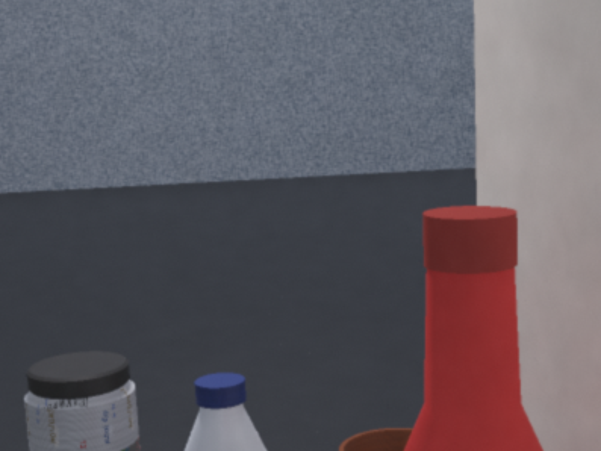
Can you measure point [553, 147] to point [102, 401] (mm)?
386 mm.
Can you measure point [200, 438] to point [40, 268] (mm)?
1410 mm.
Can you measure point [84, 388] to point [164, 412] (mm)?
402 mm.
